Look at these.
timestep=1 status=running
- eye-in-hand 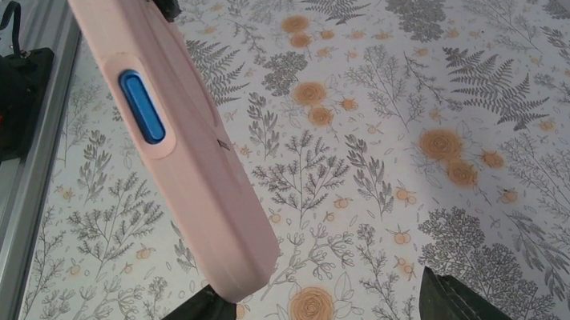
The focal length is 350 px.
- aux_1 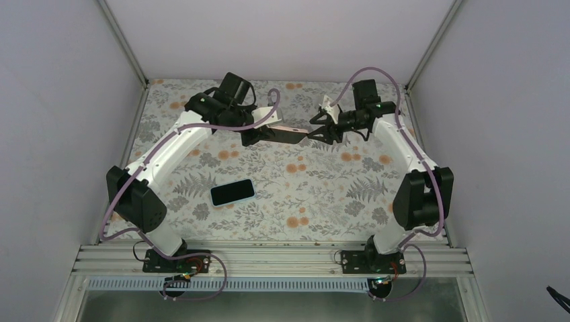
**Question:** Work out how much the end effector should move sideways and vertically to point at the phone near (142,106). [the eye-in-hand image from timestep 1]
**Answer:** Left 2 inches, up 2 inches

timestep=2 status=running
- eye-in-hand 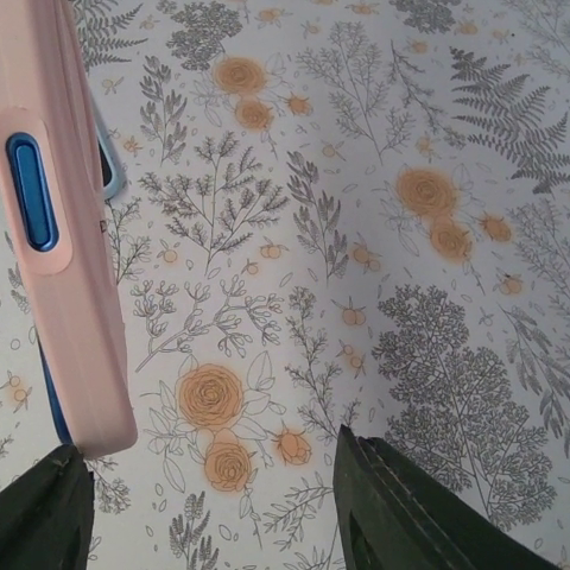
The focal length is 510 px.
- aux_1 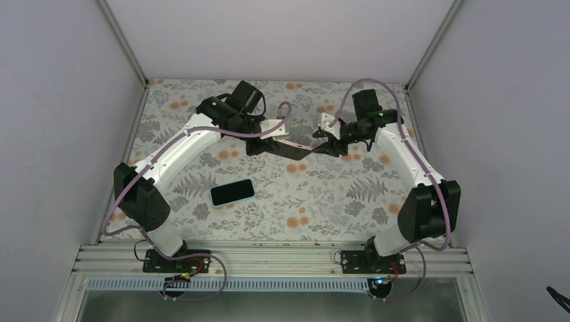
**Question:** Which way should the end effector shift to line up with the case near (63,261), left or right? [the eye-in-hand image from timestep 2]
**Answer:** Left

